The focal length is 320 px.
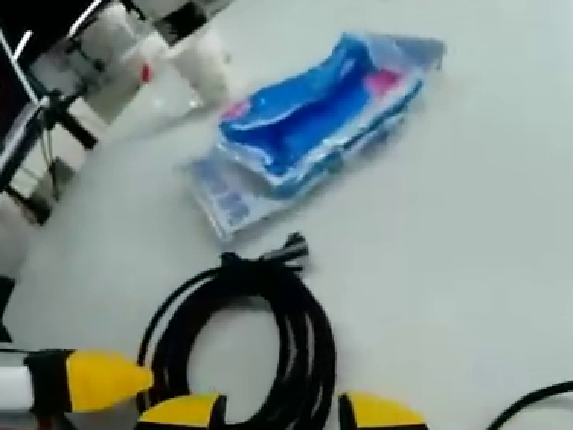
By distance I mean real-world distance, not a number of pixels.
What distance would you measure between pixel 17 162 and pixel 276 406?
0.611 meters

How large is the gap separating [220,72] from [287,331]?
286 mm

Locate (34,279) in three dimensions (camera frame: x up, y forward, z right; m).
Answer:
(-0.087, 0.359, -0.369)

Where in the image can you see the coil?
[308, 357]

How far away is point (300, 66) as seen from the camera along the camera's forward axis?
0.326 metres

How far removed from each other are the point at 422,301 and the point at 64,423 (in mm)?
280

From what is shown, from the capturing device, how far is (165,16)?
2547 millimetres

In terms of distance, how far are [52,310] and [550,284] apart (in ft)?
1.392

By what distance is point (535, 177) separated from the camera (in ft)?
0.450

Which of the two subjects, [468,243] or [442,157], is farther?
[442,157]

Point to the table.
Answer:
(564, 165)

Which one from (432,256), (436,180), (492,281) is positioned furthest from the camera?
(436,180)

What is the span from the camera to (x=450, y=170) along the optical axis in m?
0.166

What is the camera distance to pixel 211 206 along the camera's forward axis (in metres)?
0.207

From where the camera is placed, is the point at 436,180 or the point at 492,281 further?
the point at 436,180

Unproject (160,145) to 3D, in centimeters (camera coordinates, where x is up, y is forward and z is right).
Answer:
(8.7, 36.9, -15.3)

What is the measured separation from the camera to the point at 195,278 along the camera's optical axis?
0.601 feet

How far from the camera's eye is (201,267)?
8.17 inches

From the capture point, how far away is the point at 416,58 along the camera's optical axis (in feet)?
0.696
